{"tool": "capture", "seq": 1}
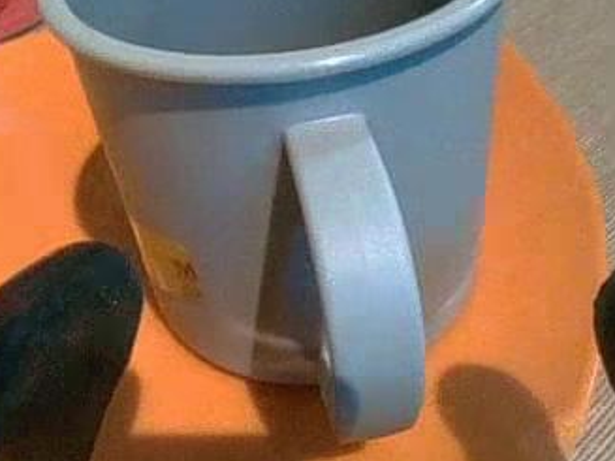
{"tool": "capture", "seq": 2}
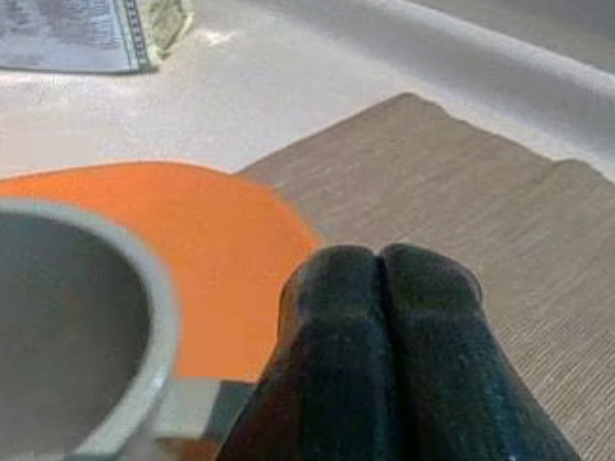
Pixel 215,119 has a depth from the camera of 35.5 cm.
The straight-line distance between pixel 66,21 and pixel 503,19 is 20.9 cm.
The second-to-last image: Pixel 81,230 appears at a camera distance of 20.1 cm.
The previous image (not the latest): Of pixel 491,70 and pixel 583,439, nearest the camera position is pixel 491,70.
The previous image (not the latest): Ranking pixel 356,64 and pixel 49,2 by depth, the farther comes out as pixel 49,2.
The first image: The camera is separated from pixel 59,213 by 20.7 cm.
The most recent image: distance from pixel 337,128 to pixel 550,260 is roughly 11.8 cm
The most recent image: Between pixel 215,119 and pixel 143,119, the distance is 3.4 cm.
